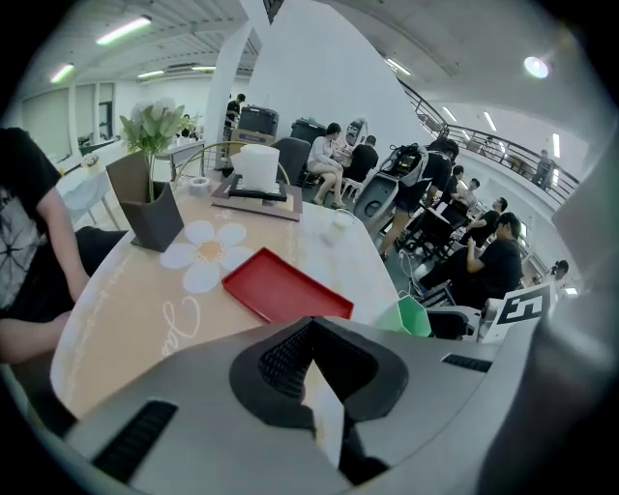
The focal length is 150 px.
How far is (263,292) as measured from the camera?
0.214 metres

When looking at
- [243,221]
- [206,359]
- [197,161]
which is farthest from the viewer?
[197,161]

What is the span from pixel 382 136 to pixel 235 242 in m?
3.646

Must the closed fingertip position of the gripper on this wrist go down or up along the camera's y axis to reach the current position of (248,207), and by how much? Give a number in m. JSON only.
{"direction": "up", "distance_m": 0.150}

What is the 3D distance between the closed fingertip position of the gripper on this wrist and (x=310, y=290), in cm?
13.6

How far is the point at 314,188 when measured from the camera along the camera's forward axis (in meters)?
2.510

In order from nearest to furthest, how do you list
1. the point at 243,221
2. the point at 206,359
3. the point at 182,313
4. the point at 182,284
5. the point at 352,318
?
the point at 206,359
the point at 182,313
the point at 182,284
the point at 352,318
the point at 243,221

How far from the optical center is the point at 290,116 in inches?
79.70

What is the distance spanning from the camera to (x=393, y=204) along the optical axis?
1.124 meters

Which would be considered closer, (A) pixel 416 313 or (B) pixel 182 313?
(B) pixel 182 313

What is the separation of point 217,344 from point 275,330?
36mm

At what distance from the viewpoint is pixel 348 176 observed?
93.95 inches

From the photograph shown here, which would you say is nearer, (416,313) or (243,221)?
(416,313)

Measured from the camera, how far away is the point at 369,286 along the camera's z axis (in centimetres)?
29.8

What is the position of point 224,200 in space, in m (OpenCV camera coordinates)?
(-0.211, -0.112, 0.321)

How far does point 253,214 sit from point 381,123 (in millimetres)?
3542

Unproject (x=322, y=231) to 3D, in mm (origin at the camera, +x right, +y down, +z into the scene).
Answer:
(32, -39, 390)

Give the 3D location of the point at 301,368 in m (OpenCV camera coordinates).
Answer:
(-0.007, 0.088, 0.086)

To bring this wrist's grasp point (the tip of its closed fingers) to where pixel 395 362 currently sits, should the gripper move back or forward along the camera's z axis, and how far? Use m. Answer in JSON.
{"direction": "back", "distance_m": 0.062}

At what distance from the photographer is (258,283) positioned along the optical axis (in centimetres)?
22.2

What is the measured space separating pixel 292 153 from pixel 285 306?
35.43 inches

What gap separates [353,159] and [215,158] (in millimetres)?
2220

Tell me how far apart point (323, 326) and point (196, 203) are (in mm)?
408

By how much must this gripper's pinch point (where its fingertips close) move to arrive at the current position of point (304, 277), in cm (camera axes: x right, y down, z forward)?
(-1.9, 0.3, 14.3)

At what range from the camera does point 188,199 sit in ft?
1.021

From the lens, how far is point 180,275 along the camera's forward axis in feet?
0.603

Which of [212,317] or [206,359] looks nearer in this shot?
[206,359]
